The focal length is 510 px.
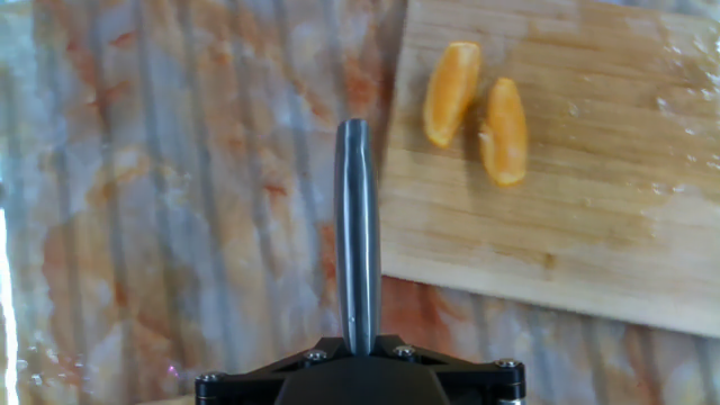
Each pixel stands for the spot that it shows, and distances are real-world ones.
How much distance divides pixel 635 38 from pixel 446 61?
0.153m

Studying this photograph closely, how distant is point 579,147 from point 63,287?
425 millimetres

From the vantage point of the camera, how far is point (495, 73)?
0.392 m

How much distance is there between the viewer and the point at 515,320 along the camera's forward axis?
1.296 feet

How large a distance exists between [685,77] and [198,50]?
15.31 inches

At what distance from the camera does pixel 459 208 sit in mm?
387

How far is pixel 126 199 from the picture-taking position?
0.420 metres

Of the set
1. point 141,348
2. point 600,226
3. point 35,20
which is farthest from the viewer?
point 35,20

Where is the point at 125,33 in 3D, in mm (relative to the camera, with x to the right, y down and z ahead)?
(-202, -149, 432)

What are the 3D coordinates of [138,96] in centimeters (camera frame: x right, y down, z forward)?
(-18.9, -9.5, 42.7)

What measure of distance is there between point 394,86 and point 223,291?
21.7cm

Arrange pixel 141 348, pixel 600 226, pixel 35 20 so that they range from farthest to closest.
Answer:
pixel 35 20 → pixel 141 348 → pixel 600 226

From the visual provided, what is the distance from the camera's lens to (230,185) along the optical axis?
41.7 centimetres

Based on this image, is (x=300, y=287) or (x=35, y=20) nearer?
(x=300, y=287)

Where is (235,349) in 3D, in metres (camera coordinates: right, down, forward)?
(-0.103, 0.111, 0.406)

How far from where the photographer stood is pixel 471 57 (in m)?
0.365

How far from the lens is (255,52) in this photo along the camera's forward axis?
1.390 feet

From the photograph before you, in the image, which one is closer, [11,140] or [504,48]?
[504,48]

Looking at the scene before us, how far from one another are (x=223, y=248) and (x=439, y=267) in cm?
17.4

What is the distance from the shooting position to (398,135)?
15.54 inches

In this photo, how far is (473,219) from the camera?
386 mm

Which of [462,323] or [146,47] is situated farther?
[146,47]

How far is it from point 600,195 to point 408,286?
160 millimetres
